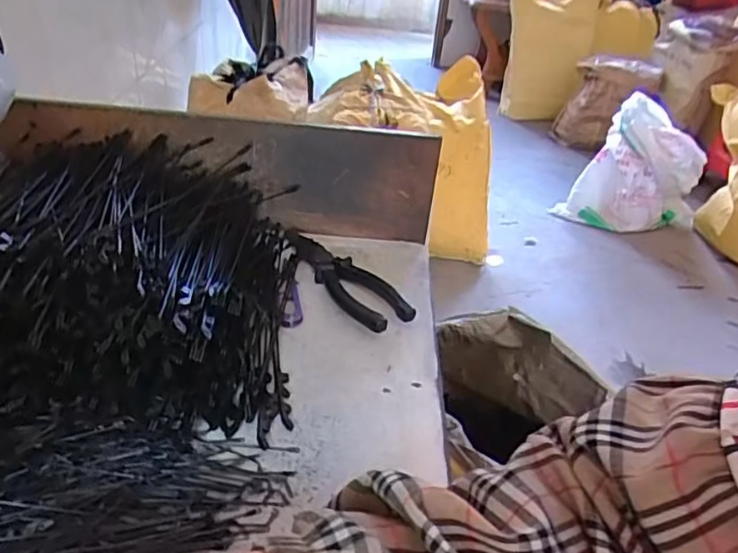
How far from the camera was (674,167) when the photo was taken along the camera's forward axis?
7.891ft

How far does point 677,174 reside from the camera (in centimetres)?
242.5

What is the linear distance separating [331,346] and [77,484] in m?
0.206

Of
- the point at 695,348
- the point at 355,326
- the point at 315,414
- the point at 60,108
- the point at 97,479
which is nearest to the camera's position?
the point at 97,479

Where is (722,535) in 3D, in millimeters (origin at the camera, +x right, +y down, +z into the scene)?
(132, 96, 231)

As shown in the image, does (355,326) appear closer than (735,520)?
No

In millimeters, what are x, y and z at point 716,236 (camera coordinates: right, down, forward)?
(1334, -153, 2394)

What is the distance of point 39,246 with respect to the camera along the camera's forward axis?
0.422 meters

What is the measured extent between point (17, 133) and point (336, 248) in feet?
1.080

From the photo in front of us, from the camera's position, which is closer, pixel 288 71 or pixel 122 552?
pixel 122 552

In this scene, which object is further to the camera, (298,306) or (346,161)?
(346,161)

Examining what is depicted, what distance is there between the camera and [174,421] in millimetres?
390

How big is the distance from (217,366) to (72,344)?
0.297ft

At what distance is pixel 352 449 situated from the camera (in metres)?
0.401

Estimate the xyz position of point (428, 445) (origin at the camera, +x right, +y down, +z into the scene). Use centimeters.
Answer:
(3.9, 11.3, 40.8)

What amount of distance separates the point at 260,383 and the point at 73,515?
5.55 inches

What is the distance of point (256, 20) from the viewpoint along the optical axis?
227.8 cm

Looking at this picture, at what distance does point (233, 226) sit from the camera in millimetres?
529

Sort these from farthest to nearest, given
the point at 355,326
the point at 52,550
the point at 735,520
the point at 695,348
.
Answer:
the point at 695,348, the point at 355,326, the point at 52,550, the point at 735,520

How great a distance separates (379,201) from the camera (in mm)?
628

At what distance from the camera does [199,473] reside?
370 millimetres

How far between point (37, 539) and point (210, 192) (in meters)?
0.300

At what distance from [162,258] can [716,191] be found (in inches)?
103.99
